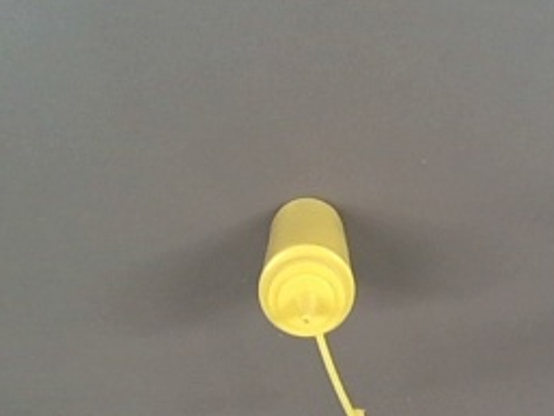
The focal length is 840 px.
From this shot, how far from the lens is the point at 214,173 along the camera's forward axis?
0.542 metres

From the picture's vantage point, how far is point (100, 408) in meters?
0.579

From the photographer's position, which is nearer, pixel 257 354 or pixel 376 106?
pixel 376 106

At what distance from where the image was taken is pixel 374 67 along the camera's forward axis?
0.525m

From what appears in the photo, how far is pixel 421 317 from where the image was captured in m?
0.556

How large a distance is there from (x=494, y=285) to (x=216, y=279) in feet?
0.609

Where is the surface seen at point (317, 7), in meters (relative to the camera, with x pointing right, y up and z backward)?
(0.026, 0.118, -0.519)

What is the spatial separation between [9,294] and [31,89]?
0.134 meters

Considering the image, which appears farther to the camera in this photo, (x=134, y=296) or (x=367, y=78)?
(x=134, y=296)

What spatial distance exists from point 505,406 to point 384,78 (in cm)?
24.1

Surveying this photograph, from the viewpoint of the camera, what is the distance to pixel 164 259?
555 millimetres

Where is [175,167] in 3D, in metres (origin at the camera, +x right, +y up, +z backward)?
(-0.063, 0.024, -0.542)

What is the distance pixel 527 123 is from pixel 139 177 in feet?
0.811

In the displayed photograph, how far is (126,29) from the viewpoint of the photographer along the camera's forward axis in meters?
0.526

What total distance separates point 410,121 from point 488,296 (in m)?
0.128

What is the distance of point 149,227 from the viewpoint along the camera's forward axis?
551mm

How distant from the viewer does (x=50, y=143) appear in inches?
21.35

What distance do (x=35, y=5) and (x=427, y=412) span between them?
36.3cm

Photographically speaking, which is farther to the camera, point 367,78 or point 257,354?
point 257,354

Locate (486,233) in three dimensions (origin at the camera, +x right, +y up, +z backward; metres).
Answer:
(0.137, -0.017, -0.542)

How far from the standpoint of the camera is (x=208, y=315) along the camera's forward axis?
22.12 inches
